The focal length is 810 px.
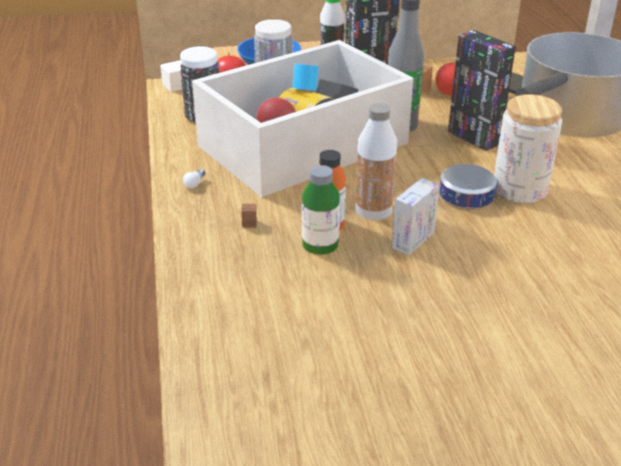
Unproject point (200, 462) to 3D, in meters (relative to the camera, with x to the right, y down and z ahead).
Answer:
(-0.114, 0.237, 0.838)

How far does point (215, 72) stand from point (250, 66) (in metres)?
0.075

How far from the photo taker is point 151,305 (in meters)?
2.076

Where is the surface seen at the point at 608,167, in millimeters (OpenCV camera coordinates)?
(490, -108, 1332)

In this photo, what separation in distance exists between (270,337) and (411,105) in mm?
580

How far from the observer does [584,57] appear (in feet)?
5.012

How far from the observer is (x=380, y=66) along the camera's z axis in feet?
4.492

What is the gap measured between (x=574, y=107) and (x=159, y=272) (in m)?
0.766

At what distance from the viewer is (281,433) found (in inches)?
34.23

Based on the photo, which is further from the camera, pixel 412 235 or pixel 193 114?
pixel 193 114

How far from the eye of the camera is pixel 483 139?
1.367m

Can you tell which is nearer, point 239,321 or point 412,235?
point 239,321

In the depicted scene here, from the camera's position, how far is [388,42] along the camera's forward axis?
1.543 meters

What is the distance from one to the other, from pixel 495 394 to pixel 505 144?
43.3 centimetres

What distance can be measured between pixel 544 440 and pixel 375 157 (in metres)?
0.458

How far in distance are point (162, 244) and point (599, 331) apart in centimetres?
59.6

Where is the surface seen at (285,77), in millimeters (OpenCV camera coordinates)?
(-44, -271, 1412)

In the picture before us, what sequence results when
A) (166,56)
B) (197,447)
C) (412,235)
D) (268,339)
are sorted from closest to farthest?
(197,447)
(268,339)
(412,235)
(166,56)

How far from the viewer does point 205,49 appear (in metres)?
1.419

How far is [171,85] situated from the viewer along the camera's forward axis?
1.550 metres

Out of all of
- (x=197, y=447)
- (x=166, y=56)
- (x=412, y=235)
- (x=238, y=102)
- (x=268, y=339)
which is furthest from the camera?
(x=166, y=56)

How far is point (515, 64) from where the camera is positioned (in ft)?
5.490
